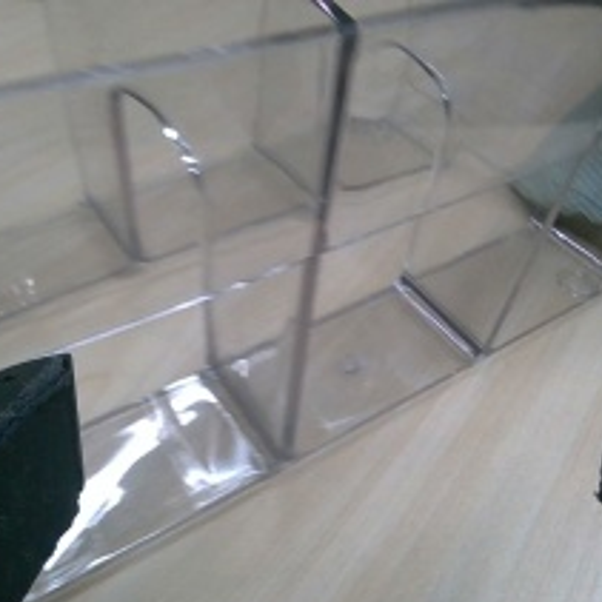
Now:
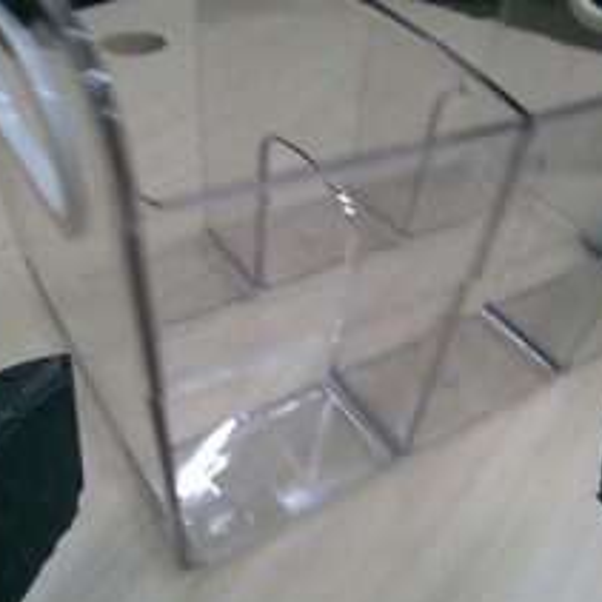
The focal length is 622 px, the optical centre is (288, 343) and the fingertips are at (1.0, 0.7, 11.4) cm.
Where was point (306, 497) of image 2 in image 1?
[166, 514]
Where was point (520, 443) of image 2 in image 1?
[429, 441]
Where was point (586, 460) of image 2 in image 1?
[503, 459]
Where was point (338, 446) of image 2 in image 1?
[209, 450]
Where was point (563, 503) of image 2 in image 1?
[471, 513]
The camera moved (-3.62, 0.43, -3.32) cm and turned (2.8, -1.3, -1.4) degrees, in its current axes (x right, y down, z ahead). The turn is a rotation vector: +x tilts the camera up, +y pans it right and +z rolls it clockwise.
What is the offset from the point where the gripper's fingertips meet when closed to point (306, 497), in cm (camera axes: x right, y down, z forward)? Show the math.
Match in image 1: (166, 514)
Lens distortion: small
Without the rotation = (166, 514) rotated by (-2.8, 1.3, 1.4) degrees = (174, 543)
Parallax in x = 174 − 306 = -132 px
Pixels from centre = 174 − 288 = -114 px
Depth = (focal length × move right − pixels from centre × move ahead) ÷ parallax = (622 × (-3.62) − (-114) × (-3.32)) ÷ (-132) = (-2251.64 − 378.48) ÷ (-132) = -2630.12 ÷ (-132) = 19.9 cm
Right of the camera = (x − centre x) × depth ÷ focal length = (306 − 288) × 19.9 ÷ 622 = 0.6 cm
Down from the camera = (y − centre y) × depth ÷ focal length = (497 − 343) × 19.9 ÷ 622 = 4.9 cm
Offset = (right, down, depth) − fingertips = (0.6, 4.9, 19.9) − (1.0, 0.7, 11.4) = (-0.4, 4.2, 8.5) cm
Between the fingers? no
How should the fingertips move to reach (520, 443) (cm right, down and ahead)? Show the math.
Match in image 1: (429, 441)
Lens distortion: small
Without the rotation = (429, 441) rotated by (-2.8, 1.3, 1.4) degrees = (442, 477)
Parallax in x = 442 − 520 = -78 px
Pixels from centre = 442 − 288 = 154 px
Depth = (focal length × move right − pixels from centre × move ahead) ÷ parallax = (622 × (-3.62) − 154 × (-3.32)) ÷ (-78) = (-2251.64 − (-511.28)) ÷ (-78) = -1740.36 ÷ (-78) = 22.3 cm
Right of the camera = (x − centre x) × depth ÷ focal length = (520 − 288) × 22.3 ÷ 622 = 8.3 cm
Down from the camera = (y − centre y) × depth ÷ focal length = (443 − 343) × 22.3 ÷ 622 = 3.6 cm
Offset = (right, down, depth) − fingertips = (8.3, 3.6, 22.3) − (1.0, 0.7, 11.4) = (7.3, 2.9, 10.9) cm
Between the fingers? no
